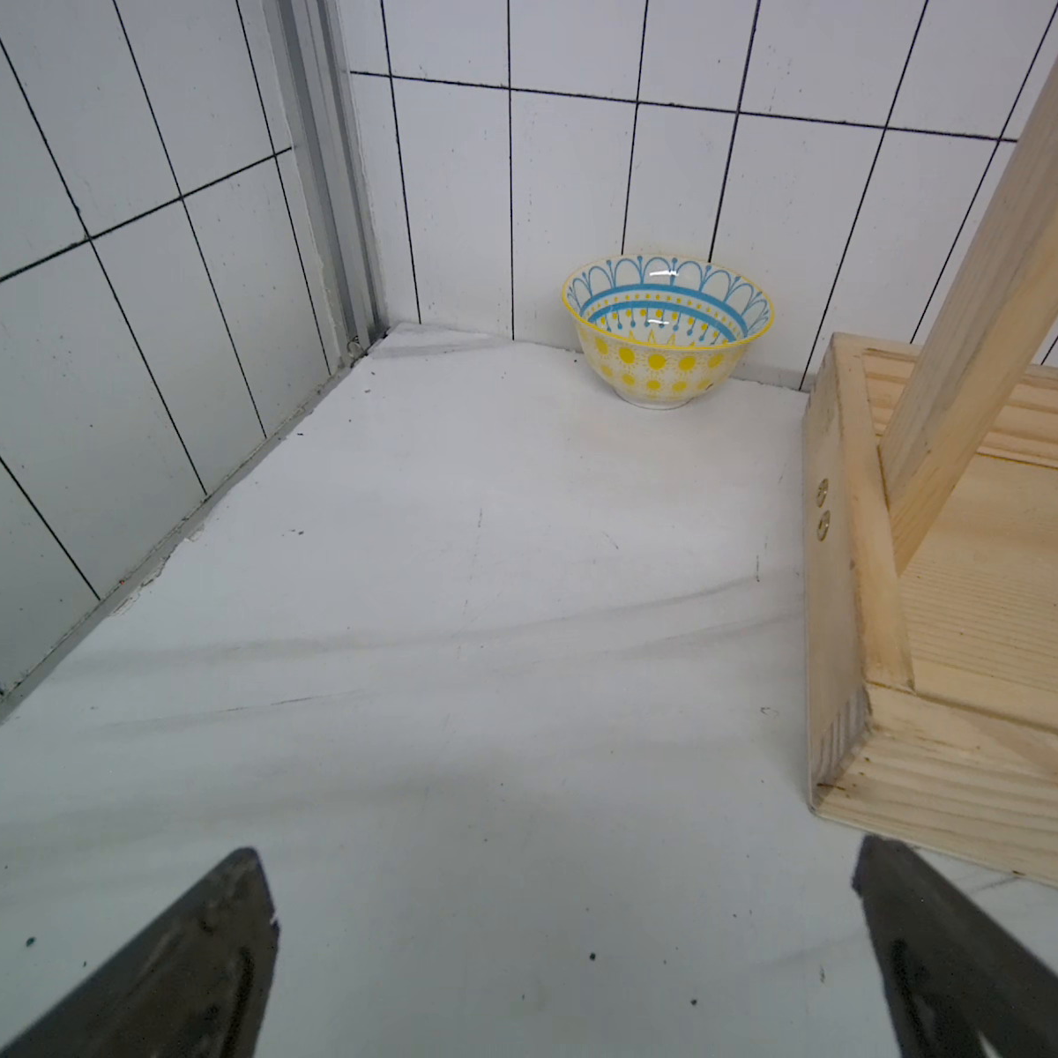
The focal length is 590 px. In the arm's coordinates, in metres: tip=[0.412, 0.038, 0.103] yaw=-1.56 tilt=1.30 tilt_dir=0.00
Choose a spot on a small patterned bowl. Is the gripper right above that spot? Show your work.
Small patterned bowl: pixel (674, 317)
Spot straight below the gripper: (528, 1005)
Offset right in the picture: about 0.084 m
Offset up in the picture: about 0.324 m
Picture right, in the arm's axes = (cos(yaw), sin(yaw)) = (cos(-1.56), sin(-1.56)) = (0.011, -1.000)
Picture up, in the arm's axes = (-sin(yaw), cos(yaw)) = (1.000, 0.011)
Move = offset right * picture right + offset up * picture up = 0.084 * (0.011, -1.000) + 0.324 * (1.000, 0.011) = (0.325, -0.080) m
New position = tip + move = (0.412, 0.038) + (0.325, -0.080) = (0.737, -0.042) m
Distance to move = sqrt(0.325^2 + (-0.080)^2) = 0.335 m
Lined up (within 0.02 m)? 0.335 >= 0.02, so no
